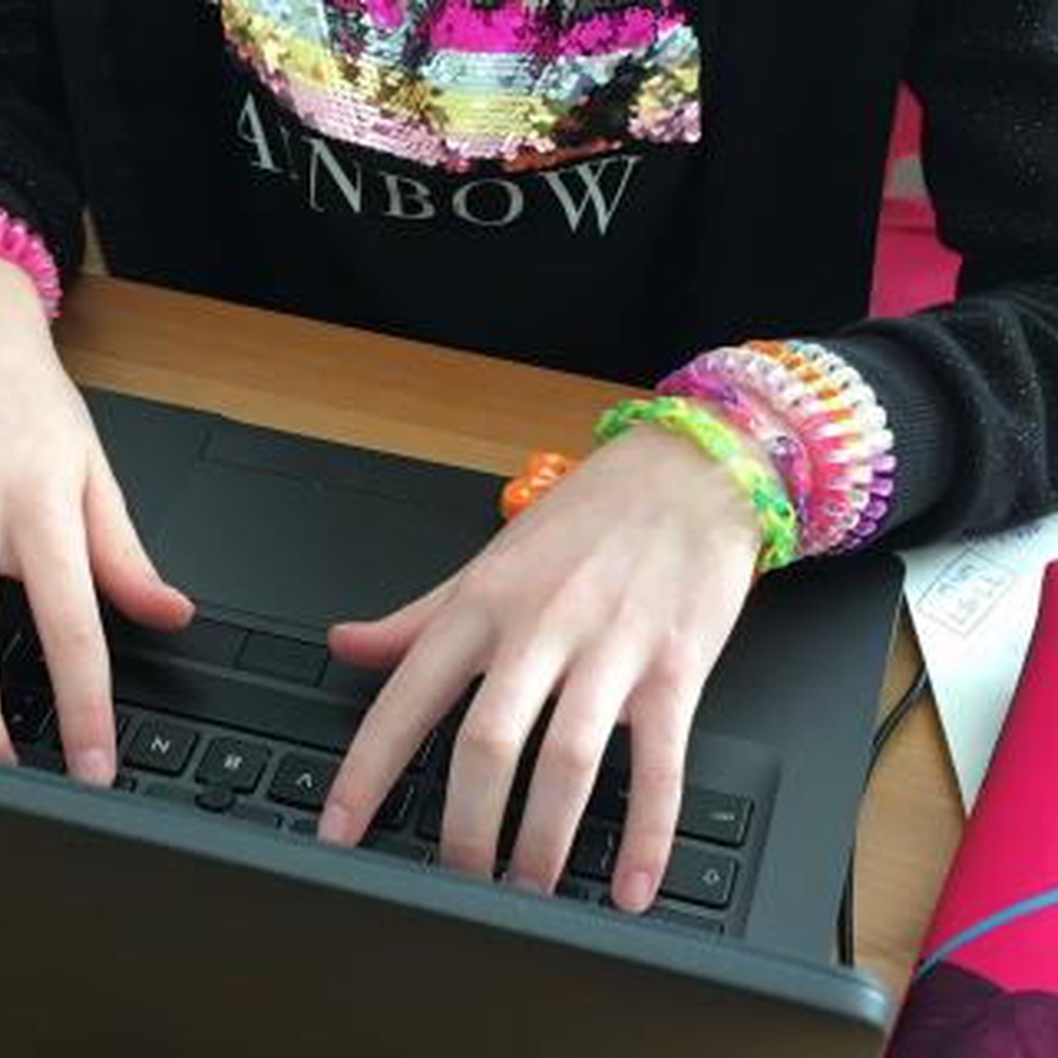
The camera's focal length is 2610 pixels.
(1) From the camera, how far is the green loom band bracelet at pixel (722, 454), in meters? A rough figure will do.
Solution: 0.73 meters
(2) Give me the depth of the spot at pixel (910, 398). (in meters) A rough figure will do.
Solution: 0.75 meters
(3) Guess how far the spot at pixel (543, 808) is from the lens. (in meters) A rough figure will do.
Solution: 0.66 meters
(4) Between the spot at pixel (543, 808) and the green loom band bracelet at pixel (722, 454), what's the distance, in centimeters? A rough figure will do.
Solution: 13 centimeters
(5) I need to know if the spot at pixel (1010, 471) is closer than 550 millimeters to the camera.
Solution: no
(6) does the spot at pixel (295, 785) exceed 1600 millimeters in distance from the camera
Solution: no
